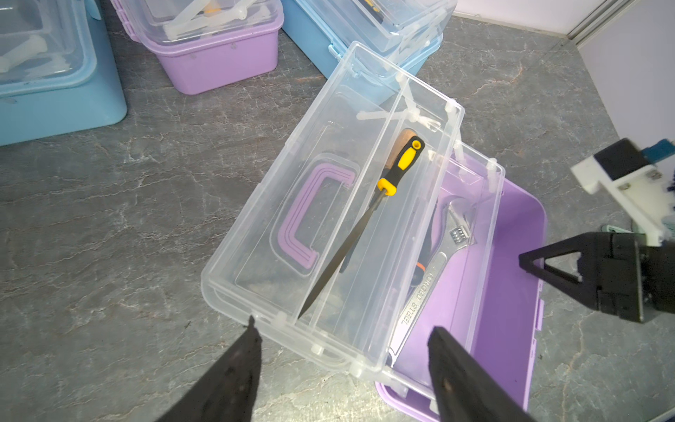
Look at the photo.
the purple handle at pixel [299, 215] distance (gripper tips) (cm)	20
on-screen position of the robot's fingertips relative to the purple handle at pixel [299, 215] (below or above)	below
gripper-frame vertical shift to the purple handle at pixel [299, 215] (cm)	down: 5
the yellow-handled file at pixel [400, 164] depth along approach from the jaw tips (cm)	16
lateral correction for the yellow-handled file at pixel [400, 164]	right
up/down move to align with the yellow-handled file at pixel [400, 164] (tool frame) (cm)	up: 2
